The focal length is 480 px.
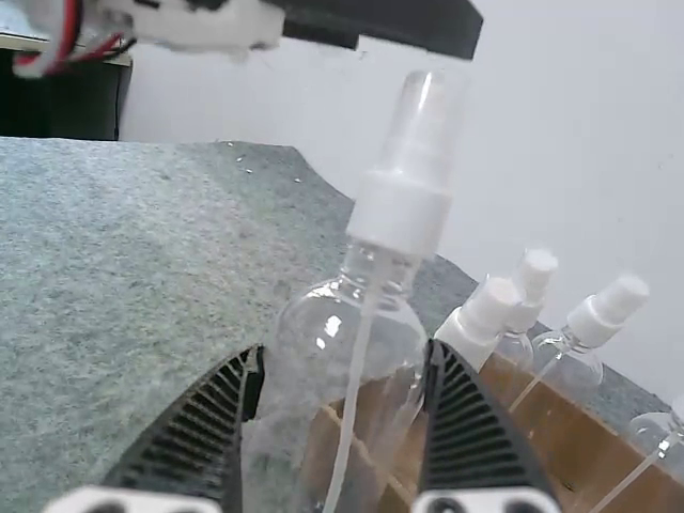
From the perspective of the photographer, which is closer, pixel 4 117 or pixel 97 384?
pixel 97 384

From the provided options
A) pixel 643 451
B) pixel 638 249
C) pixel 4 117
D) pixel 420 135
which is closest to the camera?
pixel 420 135

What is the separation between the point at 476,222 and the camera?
0.56 m

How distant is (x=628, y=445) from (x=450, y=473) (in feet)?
0.82

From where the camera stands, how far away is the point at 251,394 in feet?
0.40

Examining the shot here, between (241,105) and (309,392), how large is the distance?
836 millimetres

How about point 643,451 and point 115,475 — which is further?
point 643,451

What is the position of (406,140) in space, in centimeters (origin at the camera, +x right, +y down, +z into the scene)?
(1.3, -2.7, 11.1)

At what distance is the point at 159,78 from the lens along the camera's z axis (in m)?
1.10

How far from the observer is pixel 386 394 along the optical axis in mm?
132

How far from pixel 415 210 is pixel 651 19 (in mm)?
440

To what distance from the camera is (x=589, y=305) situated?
0.845 ft

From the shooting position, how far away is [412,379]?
0.435 feet

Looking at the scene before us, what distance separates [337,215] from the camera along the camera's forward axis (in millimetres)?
632

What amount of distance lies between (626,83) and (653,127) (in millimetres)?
47

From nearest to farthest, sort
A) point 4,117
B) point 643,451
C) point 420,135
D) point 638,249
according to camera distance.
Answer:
point 420,135, point 643,451, point 638,249, point 4,117

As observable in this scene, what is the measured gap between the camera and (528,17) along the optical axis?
491 mm

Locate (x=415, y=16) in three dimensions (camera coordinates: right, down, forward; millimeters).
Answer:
(17, -65, 131)

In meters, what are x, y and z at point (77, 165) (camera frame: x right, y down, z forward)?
(-0.309, -0.103, 0.543)

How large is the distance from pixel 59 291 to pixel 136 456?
0.32 m

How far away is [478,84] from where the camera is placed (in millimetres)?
537

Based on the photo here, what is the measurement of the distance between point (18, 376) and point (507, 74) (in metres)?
0.50
